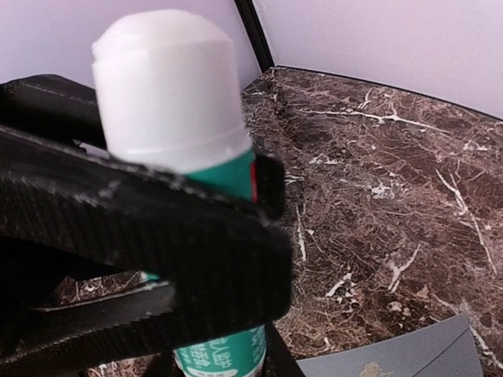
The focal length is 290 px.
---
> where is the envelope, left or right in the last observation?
Right
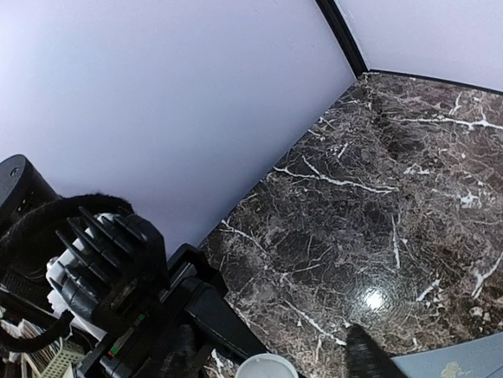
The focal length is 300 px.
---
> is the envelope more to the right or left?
Right
